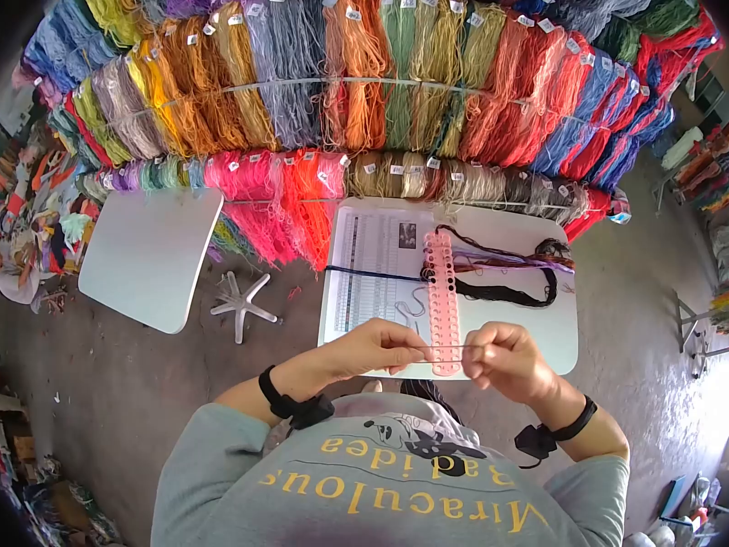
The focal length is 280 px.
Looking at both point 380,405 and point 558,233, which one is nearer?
point 380,405

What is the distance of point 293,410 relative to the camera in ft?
1.126

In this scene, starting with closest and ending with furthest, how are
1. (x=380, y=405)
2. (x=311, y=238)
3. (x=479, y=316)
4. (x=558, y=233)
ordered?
1. (x=380, y=405)
2. (x=479, y=316)
3. (x=558, y=233)
4. (x=311, y=238)

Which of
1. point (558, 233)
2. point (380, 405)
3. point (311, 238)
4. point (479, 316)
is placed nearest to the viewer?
point (380, 405)

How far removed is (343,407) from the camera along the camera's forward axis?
47.3 cm

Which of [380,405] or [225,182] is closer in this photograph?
[380,405]

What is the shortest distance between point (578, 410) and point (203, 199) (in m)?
0.839

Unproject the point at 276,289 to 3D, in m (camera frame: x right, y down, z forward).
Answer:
(-0.468, 0.087, 1.448)

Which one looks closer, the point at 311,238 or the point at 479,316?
the point at 479,316

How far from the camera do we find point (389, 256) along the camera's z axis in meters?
0.579

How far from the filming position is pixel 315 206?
0.680 metres

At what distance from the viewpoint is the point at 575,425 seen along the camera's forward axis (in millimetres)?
234

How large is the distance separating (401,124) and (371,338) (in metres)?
0.413

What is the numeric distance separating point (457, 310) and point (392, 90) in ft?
1.449

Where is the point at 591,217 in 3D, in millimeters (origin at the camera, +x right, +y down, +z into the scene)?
(609, -155, 561)

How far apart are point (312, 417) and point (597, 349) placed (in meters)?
2.160

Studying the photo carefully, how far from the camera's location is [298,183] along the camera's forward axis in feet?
1.968

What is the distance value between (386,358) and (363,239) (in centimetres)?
32.1

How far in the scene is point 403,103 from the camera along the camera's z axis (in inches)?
17.49

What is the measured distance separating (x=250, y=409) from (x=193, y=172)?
590 millimetres

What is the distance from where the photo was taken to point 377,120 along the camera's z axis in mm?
490

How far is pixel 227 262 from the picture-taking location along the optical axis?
146.1cm

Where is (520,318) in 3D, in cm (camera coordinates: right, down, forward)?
(33.3, 9.5, 53.0)
